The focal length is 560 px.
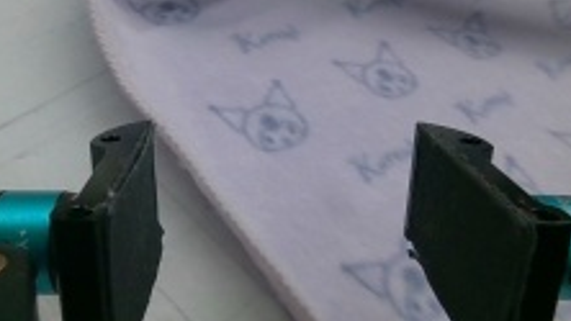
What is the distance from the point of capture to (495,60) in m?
0.22

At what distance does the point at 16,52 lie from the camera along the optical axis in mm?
164

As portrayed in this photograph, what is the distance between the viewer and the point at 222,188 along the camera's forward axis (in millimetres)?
148

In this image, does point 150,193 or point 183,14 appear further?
point 183,14

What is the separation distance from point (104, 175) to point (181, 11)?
12.0 centimetres

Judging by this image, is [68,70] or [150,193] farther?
[68,70]

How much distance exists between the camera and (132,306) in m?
0.08

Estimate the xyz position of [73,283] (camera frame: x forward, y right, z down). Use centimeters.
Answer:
(7.1, -2.8, 1.6)

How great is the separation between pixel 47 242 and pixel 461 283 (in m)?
0.06

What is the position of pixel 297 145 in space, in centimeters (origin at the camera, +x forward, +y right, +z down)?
(17.1, 0.3, -0.5)

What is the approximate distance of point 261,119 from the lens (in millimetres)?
174

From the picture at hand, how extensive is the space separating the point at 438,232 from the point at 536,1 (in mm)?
170

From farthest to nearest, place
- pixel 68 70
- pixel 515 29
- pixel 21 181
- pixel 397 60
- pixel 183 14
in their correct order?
pixel 515 29 > pixel 397 60 > pixel 183 14 > pixel 68 70 > pixel 21 181

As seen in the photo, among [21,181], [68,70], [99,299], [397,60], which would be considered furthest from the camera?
[397,60]

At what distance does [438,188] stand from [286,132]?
83mm

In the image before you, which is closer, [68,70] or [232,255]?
[232,255]

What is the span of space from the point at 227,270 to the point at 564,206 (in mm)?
81

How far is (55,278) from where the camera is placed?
7.4 cm

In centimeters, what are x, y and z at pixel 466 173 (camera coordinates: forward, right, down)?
(8.7, 2.7, 0.2)

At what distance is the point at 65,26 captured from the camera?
176 mm

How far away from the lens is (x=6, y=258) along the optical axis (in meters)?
0.07

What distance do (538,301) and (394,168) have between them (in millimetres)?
102

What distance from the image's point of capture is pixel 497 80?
0.22 m
